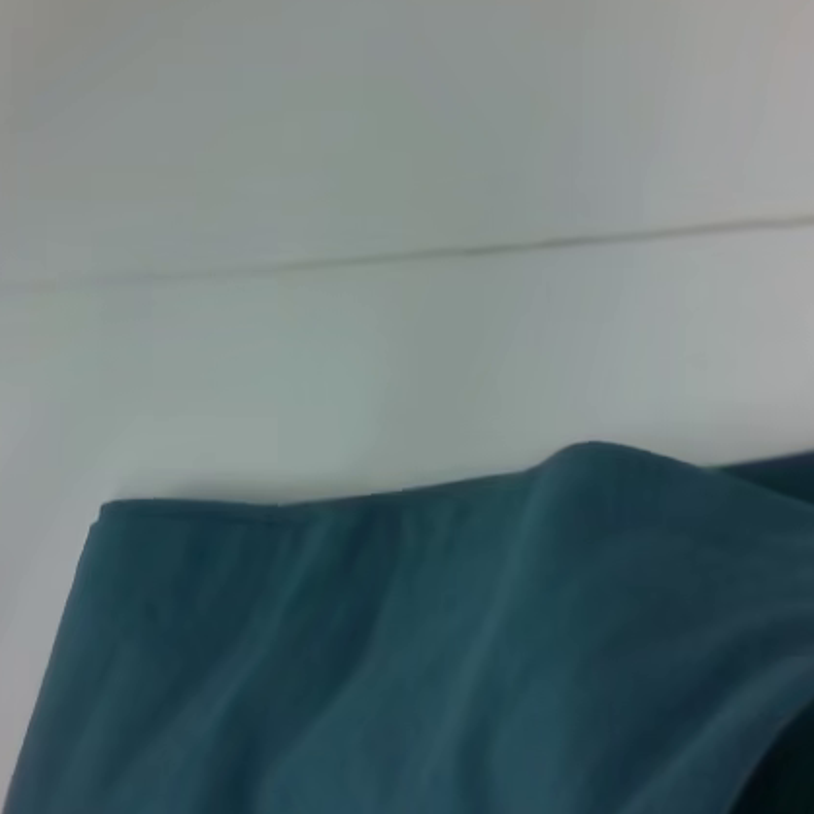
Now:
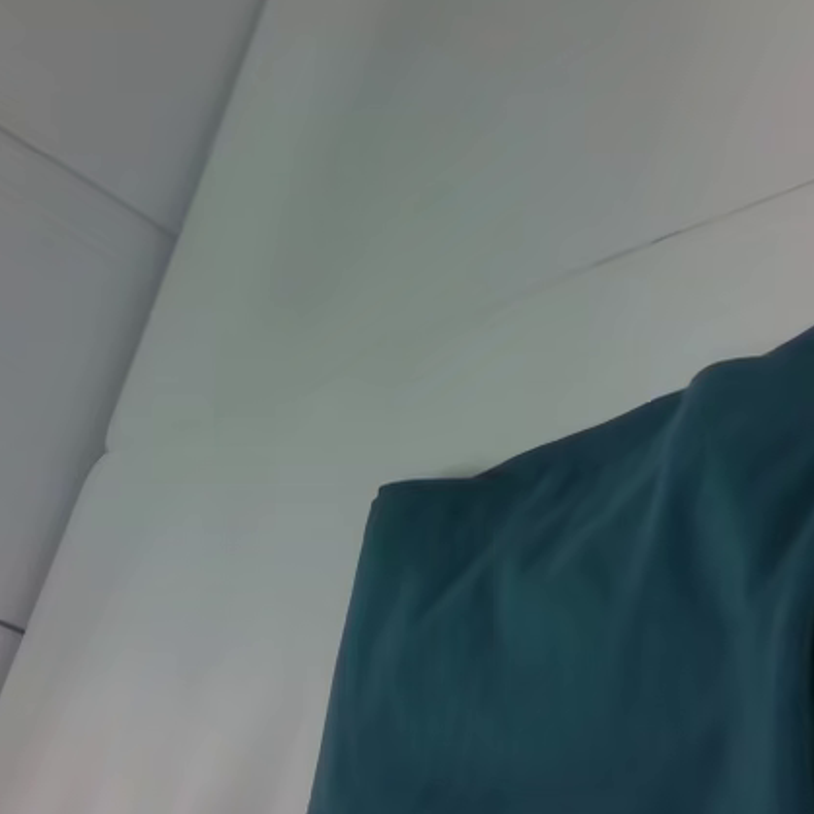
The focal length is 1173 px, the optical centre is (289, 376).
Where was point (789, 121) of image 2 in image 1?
[766, 140]
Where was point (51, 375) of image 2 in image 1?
out of view
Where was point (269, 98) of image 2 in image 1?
out of view
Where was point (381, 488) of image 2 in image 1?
[104, 507]
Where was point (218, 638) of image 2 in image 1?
out of view
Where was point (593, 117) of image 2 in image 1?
[462, 55]
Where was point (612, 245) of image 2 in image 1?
[487, 240]
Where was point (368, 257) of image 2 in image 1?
[100, 153]
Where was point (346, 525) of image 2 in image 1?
[39, 533]
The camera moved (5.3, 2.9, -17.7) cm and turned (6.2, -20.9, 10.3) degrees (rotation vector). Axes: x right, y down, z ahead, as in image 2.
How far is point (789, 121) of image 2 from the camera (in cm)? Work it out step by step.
Match in image 1: (766, 140)
Lens distortion: small
Without the rotation = (766, 140) rotated by (-6.2, 20.9, -10.3) degrees = (1304, 84)
Disparity in x = 1304 - 789 = 515 px
Pixels from centre = 1304 - 289 = 1015 px
Depth = (focal length · move right - pixels from centre · move ahead) / disparity = (1173 · 5.3 - 1015 · (-17.7)) / 515 = (6216.9 - (-17965.5)) / 515 = 24182.4 / 515 = 47.0 cm
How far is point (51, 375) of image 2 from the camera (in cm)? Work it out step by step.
Match in image 1: out of view, so can't triangulate
Estimated depth ≈ 99.1 cm
